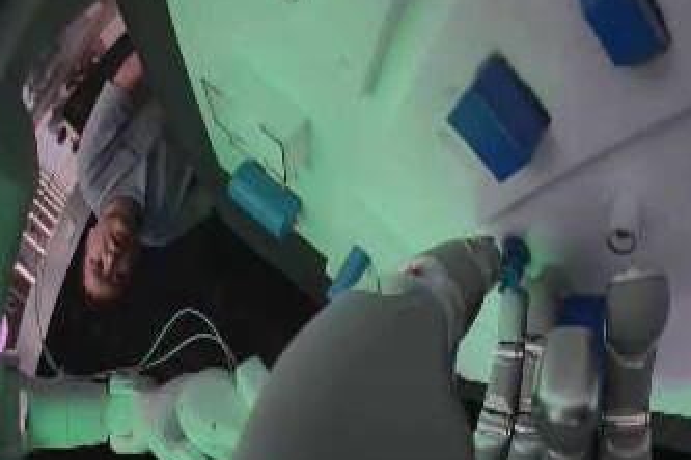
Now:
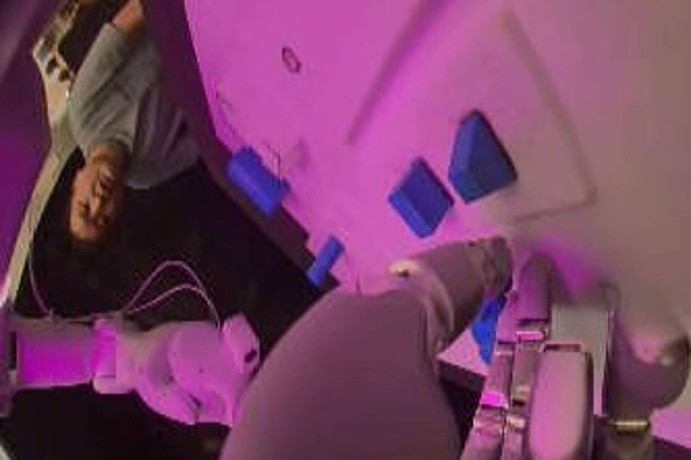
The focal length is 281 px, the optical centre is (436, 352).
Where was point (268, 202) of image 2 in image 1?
[276, 220]
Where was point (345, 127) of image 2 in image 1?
[365, 61]
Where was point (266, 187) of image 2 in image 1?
[272, 201]
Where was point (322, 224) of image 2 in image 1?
[341, 237]
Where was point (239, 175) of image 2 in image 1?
[242, 195]
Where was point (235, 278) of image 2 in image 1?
[254, 323]
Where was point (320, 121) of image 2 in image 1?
[330, 72]
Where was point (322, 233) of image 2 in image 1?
[342, 248]
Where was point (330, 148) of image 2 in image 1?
[345, 115]
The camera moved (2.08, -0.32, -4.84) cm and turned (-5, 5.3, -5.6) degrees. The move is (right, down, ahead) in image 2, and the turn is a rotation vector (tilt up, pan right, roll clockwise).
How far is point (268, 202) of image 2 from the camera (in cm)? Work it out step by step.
In image 1: (276, 220)
Lens distortion: too large to triangulate
Depth ≈ 23.0 cm
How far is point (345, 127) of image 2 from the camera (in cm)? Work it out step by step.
In image 1: (365, 61)
Lens distortion: too large to triangulate
Depth ≈ 11.5 cm
